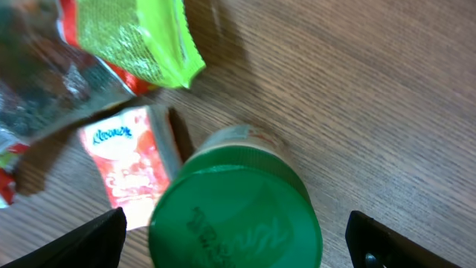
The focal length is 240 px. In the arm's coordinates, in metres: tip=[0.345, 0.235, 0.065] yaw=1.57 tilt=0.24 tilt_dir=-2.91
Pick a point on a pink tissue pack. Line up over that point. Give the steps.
Pink tissue pack: pixel (127, 167)
Where the gripper would land: (235, 221)
Offset right in the picture ≈ -0.068 m
Offset up in the picture ≈ 0.004 m
Picture right, in the arm's axes = (cos(yaw), sin(yaw)) = (cos(1.57), sin(1.57)) = (0.001, 1.000)
Picture up, in the arm's axes = (-sin(yaw), cos(yaw)) = (-1.000, 0.001)
Move = offset right × picture right + offset up × picture up = -0.068 × (0.001, 1.000) + 0.004 × (-1.000, 0.001) = (-0.004, -0.068) m
New position = tip + move = (0.345, 0.235) + (-0.004, -0.068) = (0.341, 0.167) m
Length of the move = √((-0.004)² + (-0.068)²) = 0.068 m
Lined up before moving (within 0.02 m)? 0.068 ≥ 0.02, so no
